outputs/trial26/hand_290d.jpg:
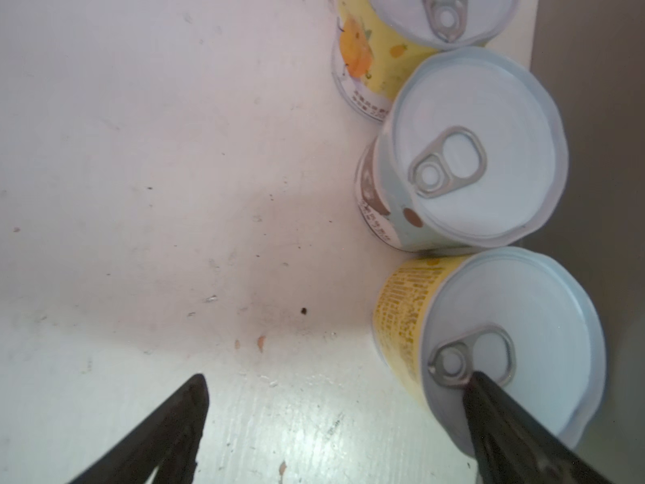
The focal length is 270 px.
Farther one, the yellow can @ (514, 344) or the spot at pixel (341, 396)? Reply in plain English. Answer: The spot at pixel (341, 396) is more distant.
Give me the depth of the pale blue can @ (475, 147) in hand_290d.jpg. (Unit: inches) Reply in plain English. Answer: I'd say 4.1 in.
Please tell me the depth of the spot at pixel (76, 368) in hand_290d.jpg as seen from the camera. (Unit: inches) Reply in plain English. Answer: About 5.6 in from the camera.
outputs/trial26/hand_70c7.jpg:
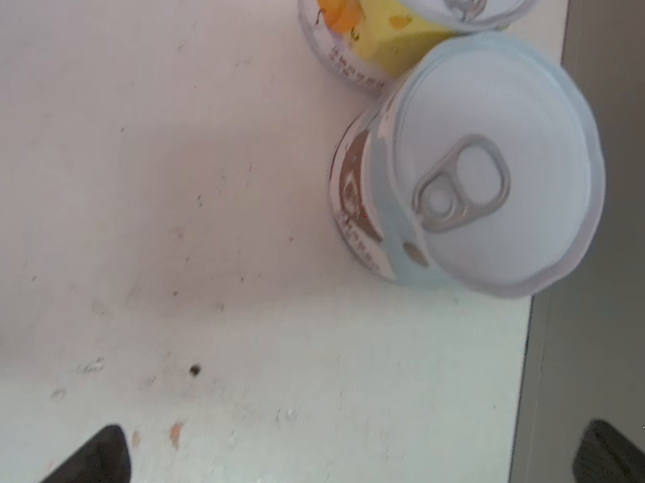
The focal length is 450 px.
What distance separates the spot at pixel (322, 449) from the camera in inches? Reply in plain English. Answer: Maybe 6.9 in.
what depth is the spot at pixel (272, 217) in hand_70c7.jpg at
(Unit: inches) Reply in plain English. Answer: 6.8 in from the camera.
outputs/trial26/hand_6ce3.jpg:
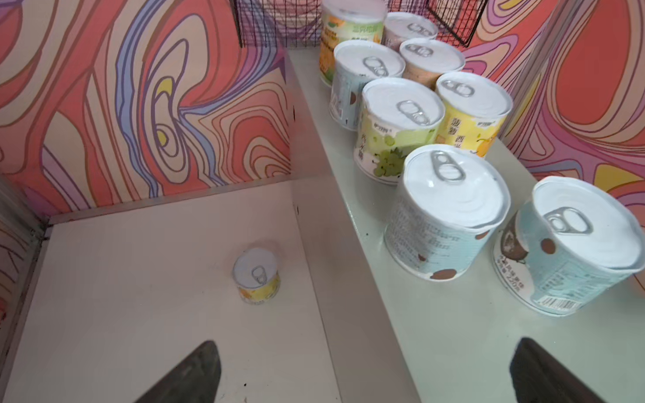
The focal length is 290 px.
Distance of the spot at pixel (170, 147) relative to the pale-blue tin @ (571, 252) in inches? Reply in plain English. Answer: Straight line: 27.3 in.
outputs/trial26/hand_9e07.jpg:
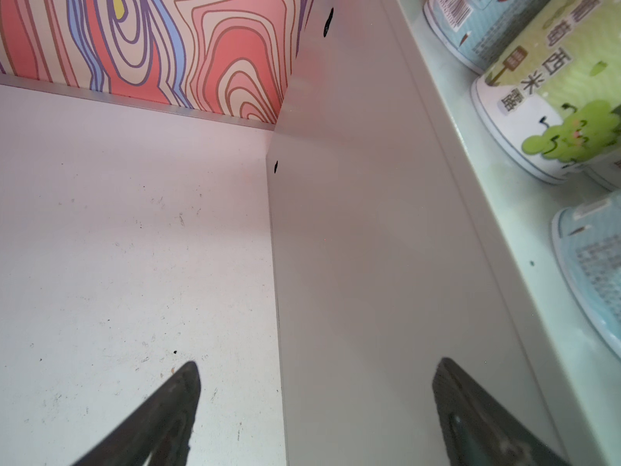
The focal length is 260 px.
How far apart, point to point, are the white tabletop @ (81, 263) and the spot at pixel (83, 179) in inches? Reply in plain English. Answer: I'd say 4.8 in.
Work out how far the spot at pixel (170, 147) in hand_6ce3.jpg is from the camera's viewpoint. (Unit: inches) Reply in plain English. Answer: I'd say 26.0 in.
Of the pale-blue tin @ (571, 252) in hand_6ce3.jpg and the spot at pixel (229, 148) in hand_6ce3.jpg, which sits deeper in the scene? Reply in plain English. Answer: That's the spot at pixel (229, 148) in hand_6ce3.jpg.
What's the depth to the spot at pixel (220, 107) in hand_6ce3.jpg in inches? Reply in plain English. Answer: 24.8 in.
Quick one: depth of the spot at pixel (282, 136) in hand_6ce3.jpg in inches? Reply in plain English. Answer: Its depth is about 28.2 in.
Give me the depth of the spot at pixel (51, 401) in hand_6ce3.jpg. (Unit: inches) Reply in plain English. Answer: Somewhere near 19.0 in.
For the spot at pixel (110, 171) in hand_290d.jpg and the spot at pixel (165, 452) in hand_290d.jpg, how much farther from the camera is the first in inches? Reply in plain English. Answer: Roughly 2.7 in farther from the camera.
